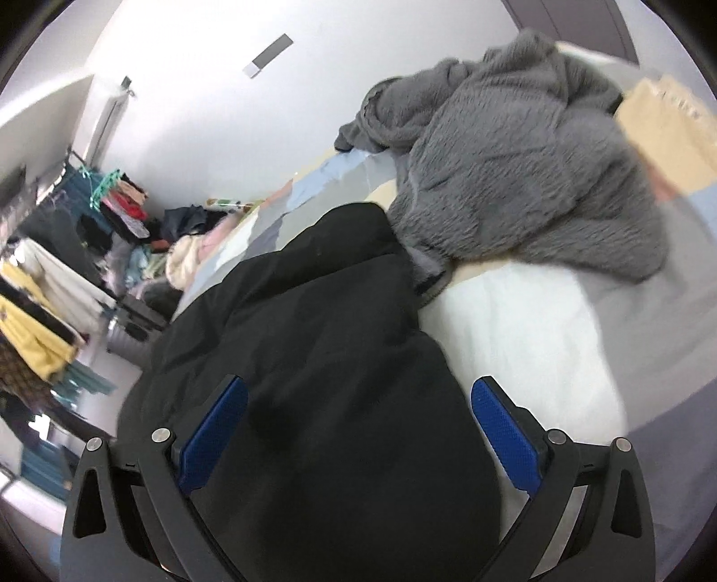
Q1. Is it the surface at column 220, row 176 or the grey fleece garment at column 516, row 157 that's closer to the camera?
A1. the grey fleece garment at column 516, row 157

Q2. Between the grey fleece garment at column 516, row 157 and the surface at column 129, row 284, what's the distance (millimetres)? No need to be exact.
A2. 2339 mm

Q3. Please tell me whether the surface at column 483, row 343 or the surface at column 511, row 436 is farther from the camera.
A3. the surface at column 483, row 343

Q4. Looking at this photo, what's the depth of the surface at column 129, row 284 (millimetres)? No need to be exact.
A4. 1582 mm

